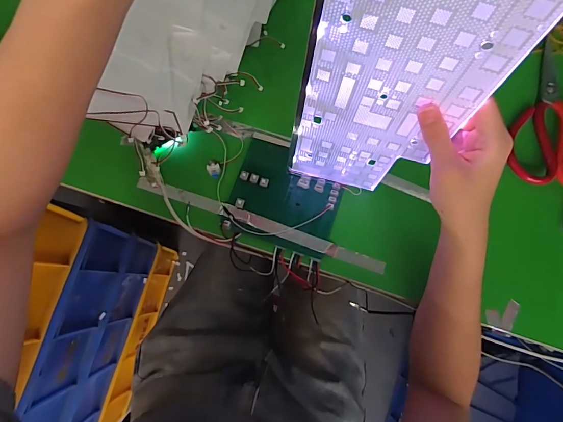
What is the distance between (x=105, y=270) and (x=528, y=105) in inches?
28.39

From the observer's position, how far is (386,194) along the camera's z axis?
1.372ft

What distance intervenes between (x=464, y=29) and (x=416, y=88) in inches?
2.03

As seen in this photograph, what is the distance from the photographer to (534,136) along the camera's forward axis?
43.1cm

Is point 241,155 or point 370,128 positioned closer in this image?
point 370,128

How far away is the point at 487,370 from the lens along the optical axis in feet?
3.295

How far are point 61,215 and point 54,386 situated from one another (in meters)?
0.302

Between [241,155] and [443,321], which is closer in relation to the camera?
[443,321]

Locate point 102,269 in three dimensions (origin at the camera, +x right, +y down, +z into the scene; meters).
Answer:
(-0.331, 0.109, 0.678)

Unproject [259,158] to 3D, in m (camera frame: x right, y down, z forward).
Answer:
(-0.025, -0.060, 0.423)

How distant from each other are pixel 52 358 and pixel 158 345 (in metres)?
0.179

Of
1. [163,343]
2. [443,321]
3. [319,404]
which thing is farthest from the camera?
[163,343]

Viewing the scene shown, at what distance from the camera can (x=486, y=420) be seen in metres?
1.047

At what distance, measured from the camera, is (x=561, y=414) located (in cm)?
86.1

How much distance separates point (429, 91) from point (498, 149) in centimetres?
6.5

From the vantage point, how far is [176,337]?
0.528 metres

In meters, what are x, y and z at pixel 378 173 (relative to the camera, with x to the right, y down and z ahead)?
(0.099, -0.039, 0.373)

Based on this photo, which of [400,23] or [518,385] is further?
[518,385]

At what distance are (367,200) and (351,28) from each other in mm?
223

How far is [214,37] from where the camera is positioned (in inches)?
14.92

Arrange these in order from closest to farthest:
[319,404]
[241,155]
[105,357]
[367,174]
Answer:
1. [367,174]
2. [241,155]
3. [319,404]
4. [105,357]

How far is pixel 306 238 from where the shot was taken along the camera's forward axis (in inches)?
15.78

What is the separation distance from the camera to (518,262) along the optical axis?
19.24 inches
